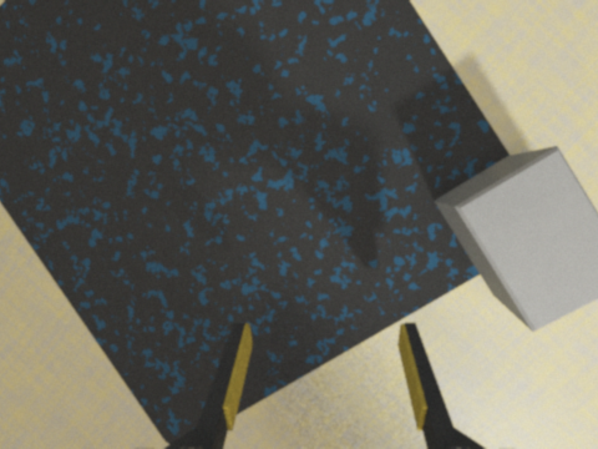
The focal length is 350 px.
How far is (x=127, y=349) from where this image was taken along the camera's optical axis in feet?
0.743

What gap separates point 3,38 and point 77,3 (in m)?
0.052

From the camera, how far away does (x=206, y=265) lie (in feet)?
0.687

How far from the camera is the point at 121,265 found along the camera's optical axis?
221 millimetres

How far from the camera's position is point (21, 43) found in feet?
0.710

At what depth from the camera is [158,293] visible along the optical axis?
0.714 feet

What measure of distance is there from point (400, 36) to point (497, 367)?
180mm

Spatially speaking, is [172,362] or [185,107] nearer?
[185,107]

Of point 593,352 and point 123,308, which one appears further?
point 123,308

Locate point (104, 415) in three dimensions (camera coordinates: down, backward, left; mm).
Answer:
(123, -237, 125)

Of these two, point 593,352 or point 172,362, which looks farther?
point 172,362

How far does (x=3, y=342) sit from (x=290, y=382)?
193 millimetres

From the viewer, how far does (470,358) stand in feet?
0.607

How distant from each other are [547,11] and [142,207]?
9.23 inches

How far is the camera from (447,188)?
177 mm

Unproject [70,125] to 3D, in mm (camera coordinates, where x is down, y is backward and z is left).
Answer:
(-58, -216, 133)

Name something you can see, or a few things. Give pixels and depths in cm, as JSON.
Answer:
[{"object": "block", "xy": [536, 237], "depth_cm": 12.7}]

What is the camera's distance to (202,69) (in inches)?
7.73
